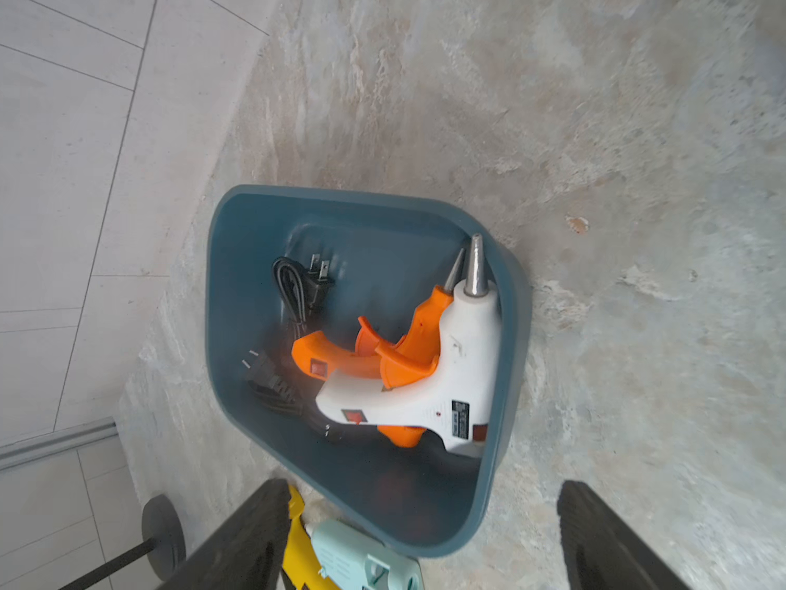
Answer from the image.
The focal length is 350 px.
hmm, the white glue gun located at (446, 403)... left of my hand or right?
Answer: right
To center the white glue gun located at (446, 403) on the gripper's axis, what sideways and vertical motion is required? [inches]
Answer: right 0.4; down 1.6
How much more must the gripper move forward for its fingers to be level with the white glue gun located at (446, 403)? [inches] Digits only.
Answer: 3.0
